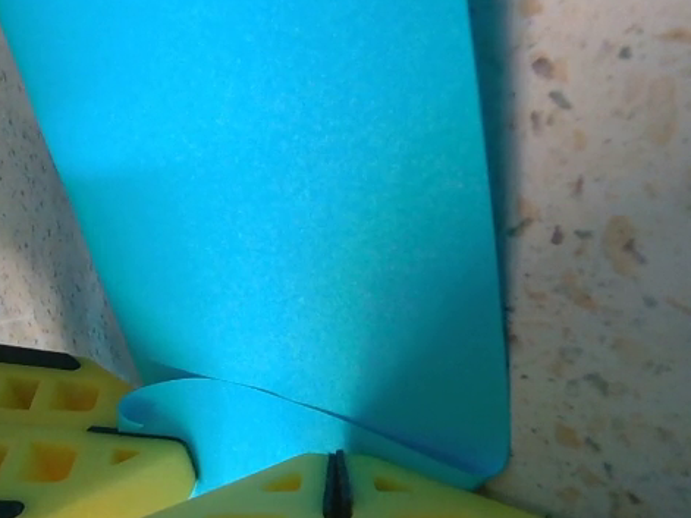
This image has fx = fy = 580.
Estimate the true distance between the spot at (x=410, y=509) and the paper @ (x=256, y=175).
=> Around 0.054 m, point to point.
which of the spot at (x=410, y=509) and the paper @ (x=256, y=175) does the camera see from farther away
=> The paper @ (x=256, y=175), it's more distant.
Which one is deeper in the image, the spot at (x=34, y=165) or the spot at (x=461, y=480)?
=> The spot at (x=34, y=165) sits farther back.
